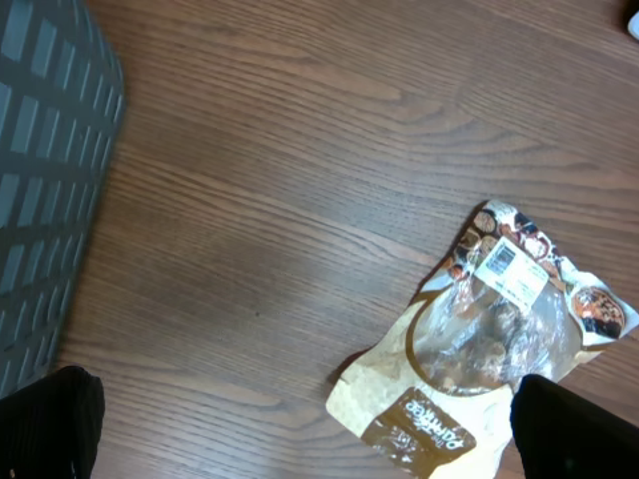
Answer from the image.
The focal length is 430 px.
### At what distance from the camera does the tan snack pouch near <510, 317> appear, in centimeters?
34.5

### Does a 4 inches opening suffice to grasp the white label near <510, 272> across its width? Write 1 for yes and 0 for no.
1

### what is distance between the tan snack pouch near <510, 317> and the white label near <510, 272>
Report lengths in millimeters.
36

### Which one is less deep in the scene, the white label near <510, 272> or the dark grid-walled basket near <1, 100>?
dark grid-walled basket

